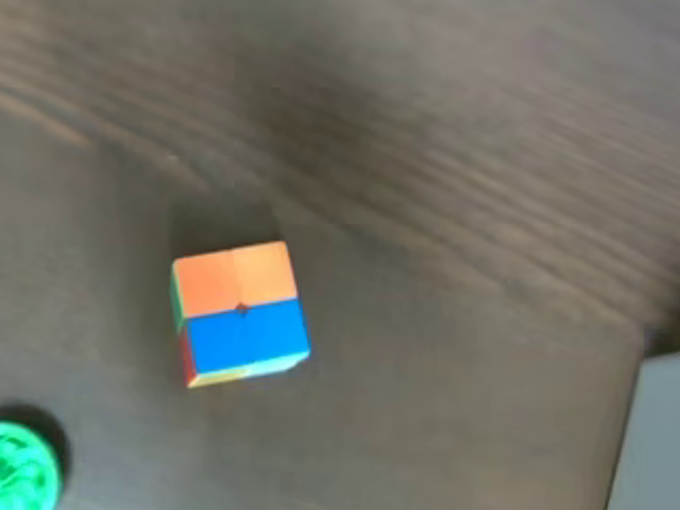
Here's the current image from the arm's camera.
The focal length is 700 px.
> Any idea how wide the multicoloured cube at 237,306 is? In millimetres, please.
50 millimeters
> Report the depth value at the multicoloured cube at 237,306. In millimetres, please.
287 millimeters
